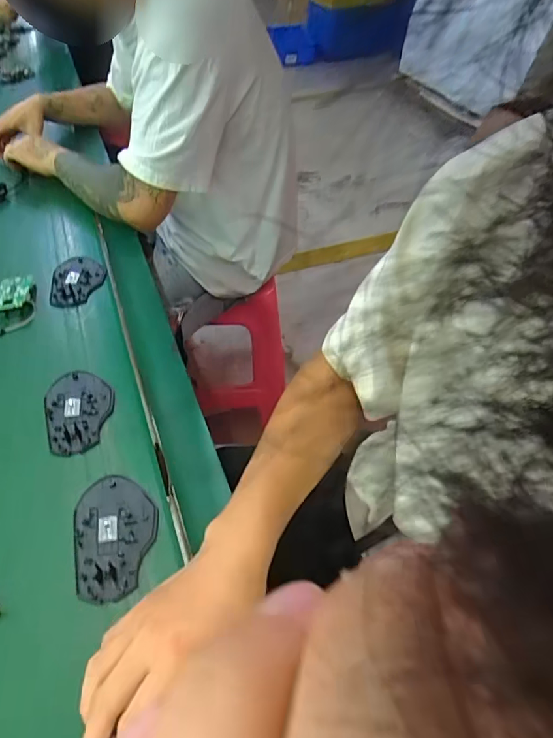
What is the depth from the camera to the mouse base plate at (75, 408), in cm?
49.7
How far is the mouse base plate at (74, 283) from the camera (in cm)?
65.1
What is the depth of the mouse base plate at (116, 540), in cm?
40.5
